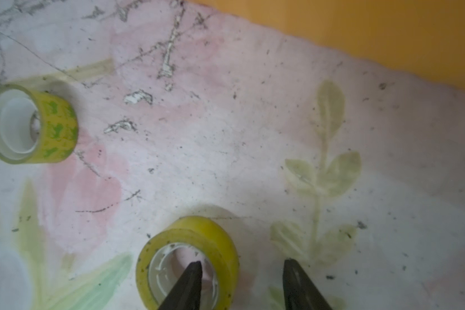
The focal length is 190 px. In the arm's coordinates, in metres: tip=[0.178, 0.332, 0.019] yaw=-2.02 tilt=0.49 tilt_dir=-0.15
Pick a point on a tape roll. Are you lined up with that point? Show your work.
Tape roll: pixel (31, 119)
Where the gripper would land: (241, 272)
Gap right in the picture ≈ -0.132 m
Gap up in the picture ≈ 0.075 m
Picture right, in the arm's axes = (cos(yaw), sin(yaw)) = (cos(-2.02), sin(-2.02)) = (-0.434, -0.901)
Picture up, in the arm's axes = (-sin(yaw), cos(yaw)) = (0.901, -0.434)
Move = gap right × picture right + gap up × picture up = -0.132 × (-0.434, -0.901) + 0.075 × (0.901, -0.434) = (0.125, 0.086) m
Target = tip + move = (0.178, 0.332) + (0.125, 0.086) = (0.303, 0.418) m
Distance to move = √(0.125² + 0.086²) = 0.152 m
Lined up (within 0.02 m)? 0.152 ≥ 0.02, so no
